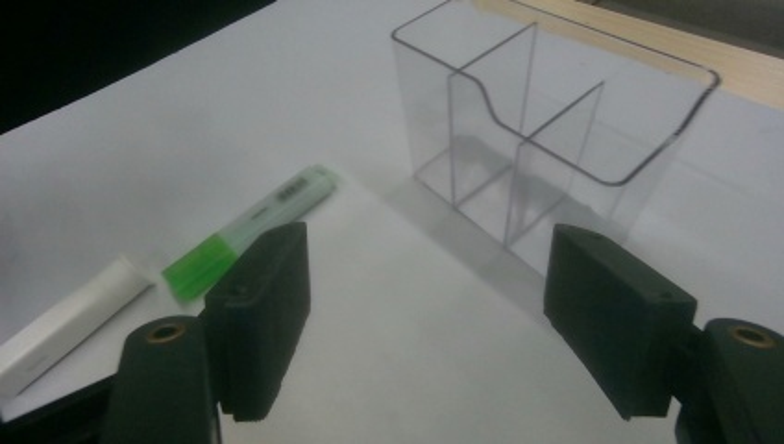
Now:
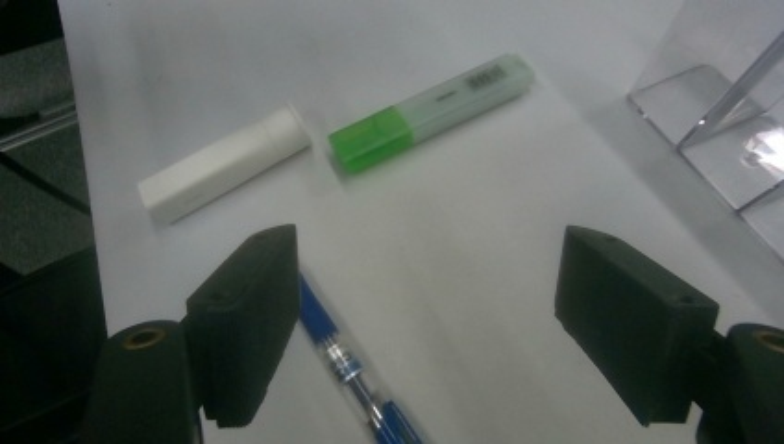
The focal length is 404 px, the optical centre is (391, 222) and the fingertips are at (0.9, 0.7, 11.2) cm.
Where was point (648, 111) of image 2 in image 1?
[429, 183]
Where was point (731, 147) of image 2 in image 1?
[494, 195]
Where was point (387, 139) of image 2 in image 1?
[214, 262]
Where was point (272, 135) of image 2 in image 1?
[108, 286]
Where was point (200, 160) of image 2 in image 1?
[39, 325]
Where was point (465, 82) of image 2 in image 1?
[275, 197]
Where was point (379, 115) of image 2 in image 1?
[205, 244]
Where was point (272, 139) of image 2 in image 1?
[108, 289]
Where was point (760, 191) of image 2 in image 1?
[518, 226]
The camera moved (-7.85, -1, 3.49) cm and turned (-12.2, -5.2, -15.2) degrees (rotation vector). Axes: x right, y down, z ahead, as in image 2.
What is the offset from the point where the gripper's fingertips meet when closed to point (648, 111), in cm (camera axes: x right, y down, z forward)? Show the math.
Match in image 1: (429, 183)
Lens distortion: small
Corrected for the turn = (429, 183) rotated by (12.2, 5.2, 15.2) degrees = (490, 110)
Parallax in x = 490 − 648 = -158 px
Pixels from centre = 490 − 391 = 99 px
Depth = (focal length × move right − pixels from centre × move ahead) ÷ parallax = (404 × (-7.85) − 99 × 3.49) ÷ (-158) = (-3171.4 − 345.51) ÷ (-158) = -3516.91 ÷ (-158) = 22.3 cm
Right of the camera = (x − centre x) × depth ÷ focal length = (648 − 391) × 22.3 ÷ 404 = 14.2 cm
Down from the camera = (y − centre y) × depth ÷ focal length = (111 − 222) × 22.3 ÷ 404 = -6.1 cm
From the fingertips = (right, down, depth) − fingertips = (14.2, -6.1, 22.3) − (0.9, 0.7, 11.2) = (13.3, -6.8, 11.1) cm
Between the fingers? no
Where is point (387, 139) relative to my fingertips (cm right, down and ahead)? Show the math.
Match in image 1: (214, 262)
Lens distortion: small
Corrected for the turn = (214, 262) rotated by (12.2, 5.2, 15.2) degrees = (261, 135)
Parallax in x = 261 − 387 = -126 px
Pixels from centre = 261 − 391 = -130 px
Depth = (focal length × move right − pixels from centre × move ahead) ÷ parallax = (404 × (-7.85) − (-130) × 3.49) ÷ (-126) = (-3171.4 − (-453.7)) ÷ (-126) = -2717.7 ÷ (-126) = 21.6 cm
Right of the camera = (x − centre x) × depth ÷ focal length = (387 − 391) × 21.6 ÷ 404 = -0.2 cm
Down from the camera = (y − centre y) × depth ÷ focal length = (139 − 222) × 21.6 ÷ 404 = -4.4 cm
From the fingertips = (right, down, depth) − fingertips = (-0.2, -4.4, 21.6) − (0.9, 0.7, 11.2) = (-1.1, -5.1, 10.4) cm
Between the fingers? no
